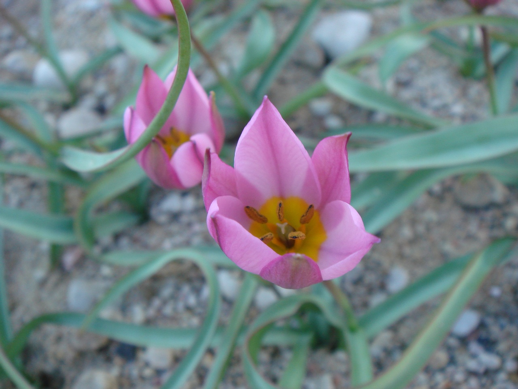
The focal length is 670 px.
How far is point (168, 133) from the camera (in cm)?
20.1
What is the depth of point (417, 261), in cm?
27.0
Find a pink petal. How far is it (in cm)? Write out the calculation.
Location: (272, 161)
Endpoints: (253, 114), (288, 196)
Size in the image = √((288 − 253)² + (196 − 114)²) = 89 px
Real size ≈ 2.3 cm
Distance from the camera = focal length × real size / size in the image = 670 × 2.3 / 89 = 17.3 cm
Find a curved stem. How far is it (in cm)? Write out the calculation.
Location: (489, 69)
Endpoints: (482, 25), (495, 114)
Size in the image = √((495 − 482)² + (114 − 25)²) = 90 px
Real size ≈ 3.4 cm
Distance from the camera = focal length × real size / size in the image = 670 × 3.4 / 90 = 25.3 cm
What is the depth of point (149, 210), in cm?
30.4
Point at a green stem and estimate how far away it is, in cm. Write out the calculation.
Location: (353, 338)
Endpoints: (331, 281), (366, 382)
Size in the image = √((366 − 331)² + (382 − 281)²) = 107 px
Real size ≈ 3.5 cm
Distance from the camera = focal length × real size / size in the image = 670 × 3.5 / 107 = 21.9 cm
